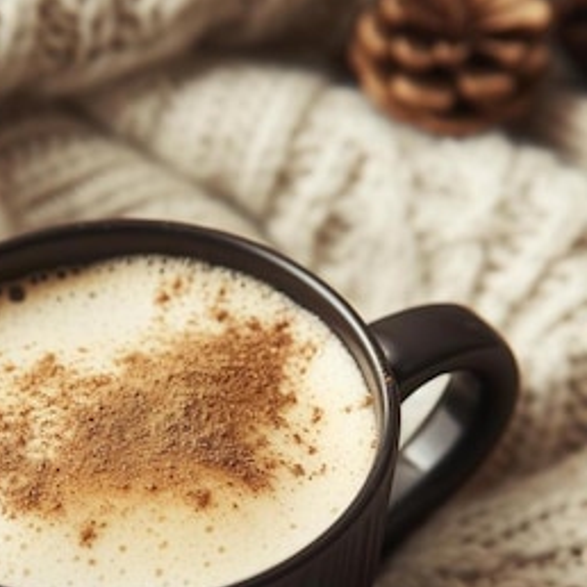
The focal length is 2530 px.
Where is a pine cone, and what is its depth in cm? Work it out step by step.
Position in the image: (453, 44)
Opposite edges: (353, 69), (551, 21)
Size in pixels = √((551 - 353)² + (69 - 21)²) = 204 px
True size ≈ 3.8 cm
Depth = focal length × true size / size in pixels = 2530 × 3.8 / 204 = 47.1 cm
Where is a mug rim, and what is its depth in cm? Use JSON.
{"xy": [80, 253], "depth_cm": 40.0}
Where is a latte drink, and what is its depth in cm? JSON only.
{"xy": [121, 433], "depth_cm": 37.2}
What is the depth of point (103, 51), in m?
0.456
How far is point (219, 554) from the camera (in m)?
0.358
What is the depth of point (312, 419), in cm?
37.6
